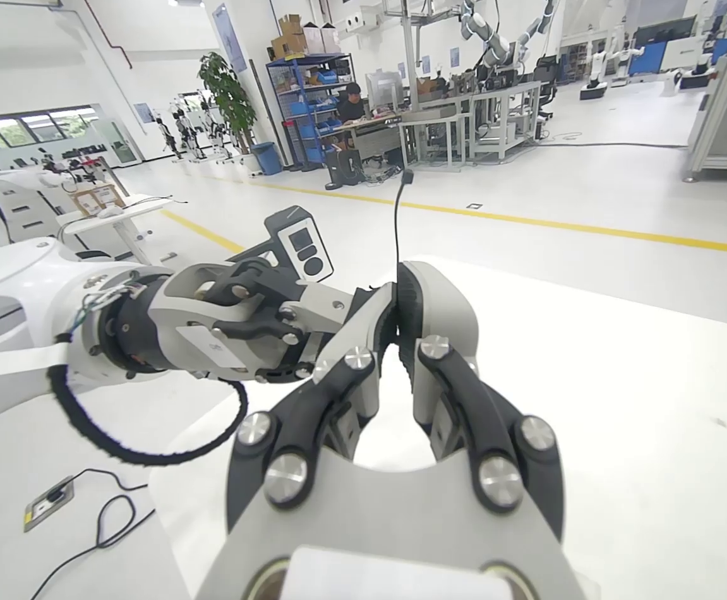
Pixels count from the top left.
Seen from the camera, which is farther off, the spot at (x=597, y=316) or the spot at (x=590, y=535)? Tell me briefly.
That would be the spot at (x=597, y=316).
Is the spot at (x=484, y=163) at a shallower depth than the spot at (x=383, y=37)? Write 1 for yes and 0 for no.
1
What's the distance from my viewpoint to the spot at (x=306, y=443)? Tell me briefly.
I'd say 2.7 in.
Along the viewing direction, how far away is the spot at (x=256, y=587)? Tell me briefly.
That's 2.0 in.
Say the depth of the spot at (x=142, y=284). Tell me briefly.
I'd say 7.3 in.
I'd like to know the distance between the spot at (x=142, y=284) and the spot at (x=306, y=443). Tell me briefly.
Around 6.8 in.
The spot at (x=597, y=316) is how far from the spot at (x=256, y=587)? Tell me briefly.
Estimated: 20.5 in.
